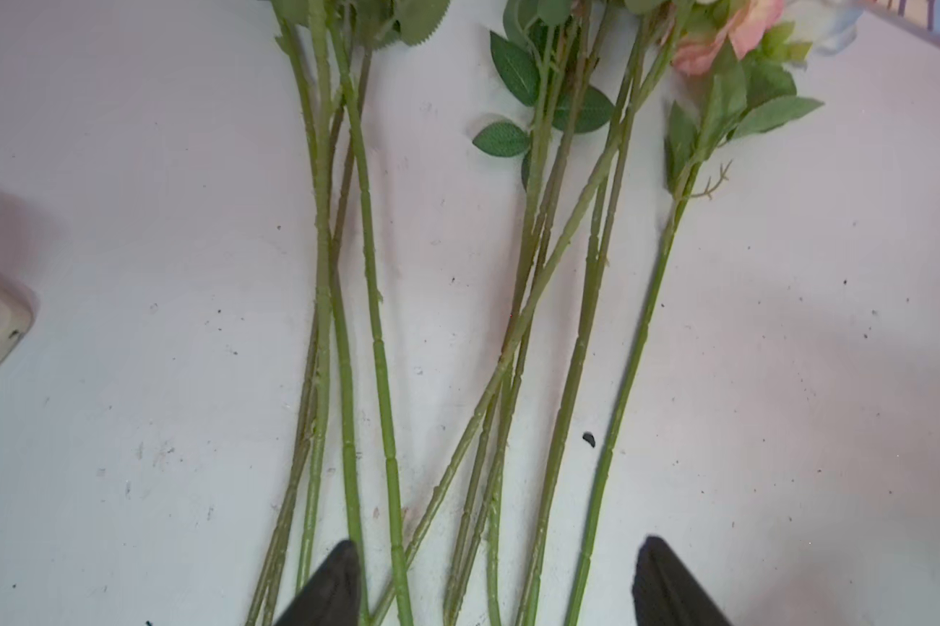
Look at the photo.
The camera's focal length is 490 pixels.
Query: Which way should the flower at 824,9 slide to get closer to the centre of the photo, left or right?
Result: left
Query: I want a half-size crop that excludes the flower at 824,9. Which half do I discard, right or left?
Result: right
